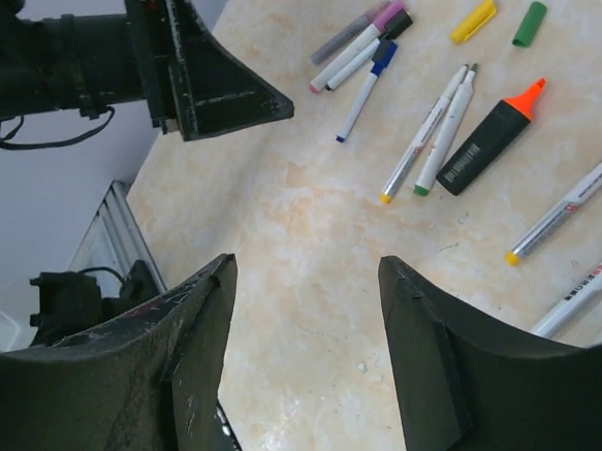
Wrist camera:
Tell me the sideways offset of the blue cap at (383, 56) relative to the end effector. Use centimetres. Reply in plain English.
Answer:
Compared with the fingertips, the blue cap at (383, 56) sits off to the side by 6.3 centimetres right.
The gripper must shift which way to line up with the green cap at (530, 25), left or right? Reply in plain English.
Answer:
The side of the gripper that the green cap at (530, 25) is on is the right.
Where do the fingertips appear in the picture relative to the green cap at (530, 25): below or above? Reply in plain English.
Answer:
The fingertips appear below the green cap at (530, 25) in the picture.
